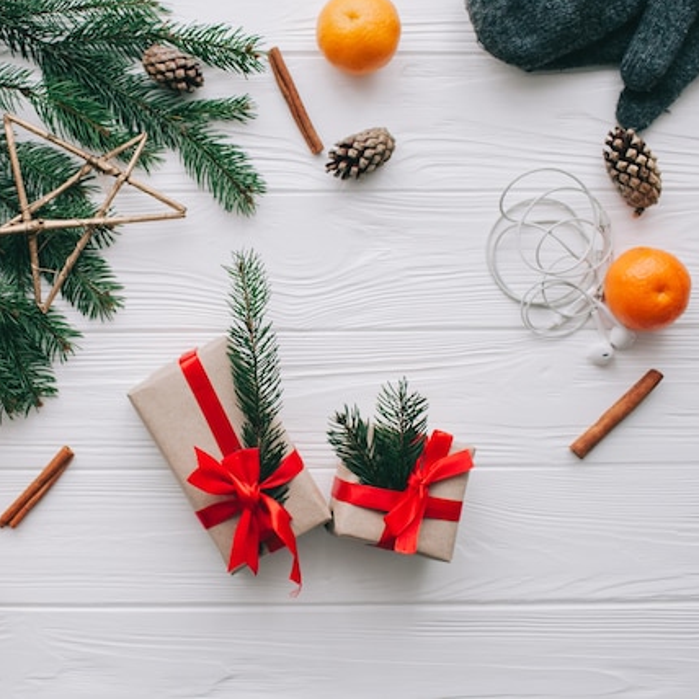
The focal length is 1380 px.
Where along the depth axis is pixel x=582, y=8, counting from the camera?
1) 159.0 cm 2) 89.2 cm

2

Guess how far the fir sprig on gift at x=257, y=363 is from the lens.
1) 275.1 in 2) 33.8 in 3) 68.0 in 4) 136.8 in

2

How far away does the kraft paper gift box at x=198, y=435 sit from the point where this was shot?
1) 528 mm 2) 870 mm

2

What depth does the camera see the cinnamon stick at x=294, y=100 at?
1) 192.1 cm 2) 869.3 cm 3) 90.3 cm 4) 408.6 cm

3

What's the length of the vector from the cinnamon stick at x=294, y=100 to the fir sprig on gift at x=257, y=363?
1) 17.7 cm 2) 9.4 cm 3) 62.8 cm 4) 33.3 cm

1

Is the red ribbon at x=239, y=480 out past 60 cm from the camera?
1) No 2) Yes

2

